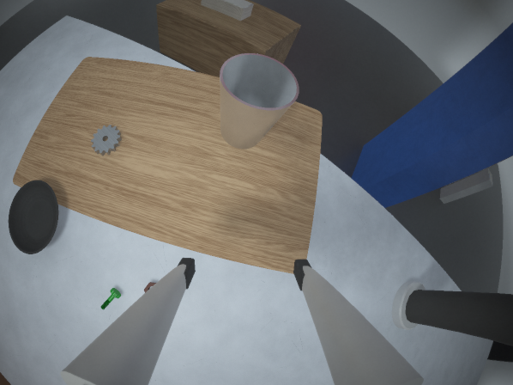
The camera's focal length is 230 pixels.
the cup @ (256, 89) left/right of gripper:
Right
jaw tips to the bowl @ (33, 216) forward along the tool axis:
3.0 inches
